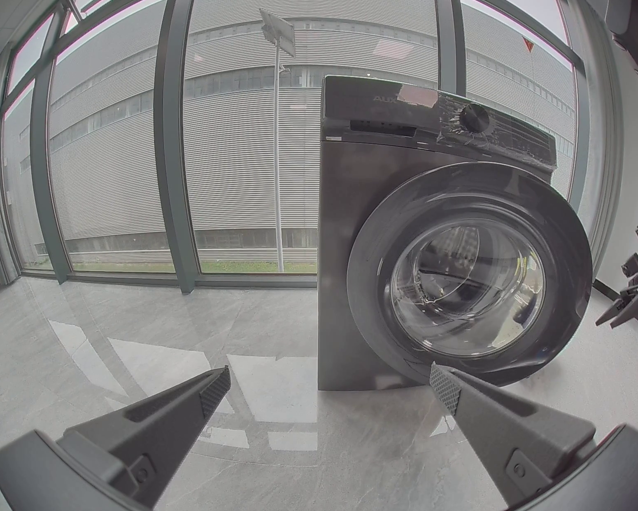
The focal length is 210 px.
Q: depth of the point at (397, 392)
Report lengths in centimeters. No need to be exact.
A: 62 cm
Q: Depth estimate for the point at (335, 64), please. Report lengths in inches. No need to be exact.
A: 34 in
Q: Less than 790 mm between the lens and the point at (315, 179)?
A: no
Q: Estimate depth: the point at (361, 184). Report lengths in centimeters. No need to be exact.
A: 38 cm
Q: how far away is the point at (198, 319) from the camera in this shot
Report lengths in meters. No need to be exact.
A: 0.96 m
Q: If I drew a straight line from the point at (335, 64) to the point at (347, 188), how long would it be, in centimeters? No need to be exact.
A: 96 cm
